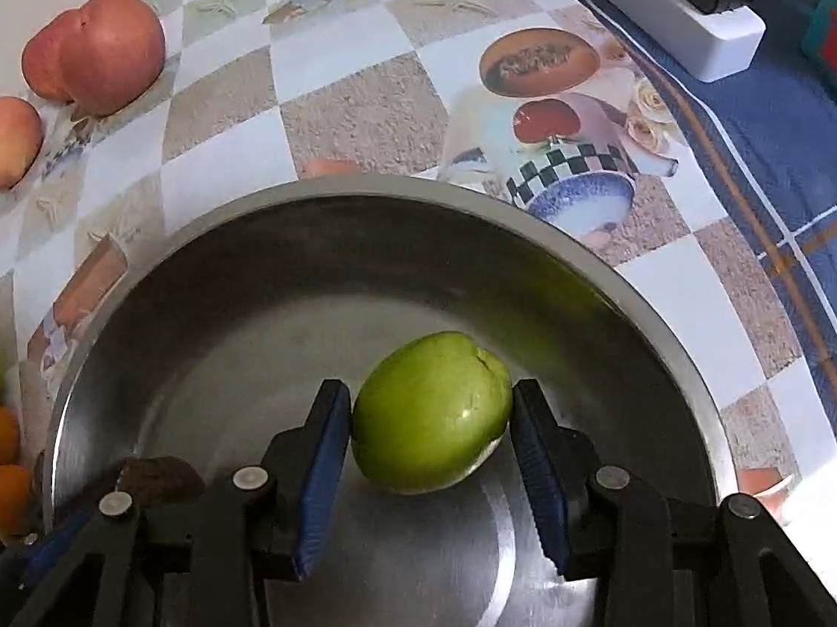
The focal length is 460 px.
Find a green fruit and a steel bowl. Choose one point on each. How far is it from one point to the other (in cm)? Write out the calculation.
Green fruit: at (433, 407), depth ≈ 10.5 cm
Steel bowl: at (433, 612), depth ≈ 11.9 cm
Difference in the image plane ≈ 7.8 cm
Depth difference = 11.9 - 10.5 = 1.4 cm
Total distance = √(difference in the image plane² + depth difference²) = √(7.8² + 1.4²) = 7.9 cm
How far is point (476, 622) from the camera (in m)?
0.116
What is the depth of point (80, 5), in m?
0.274
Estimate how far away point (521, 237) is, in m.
0.128
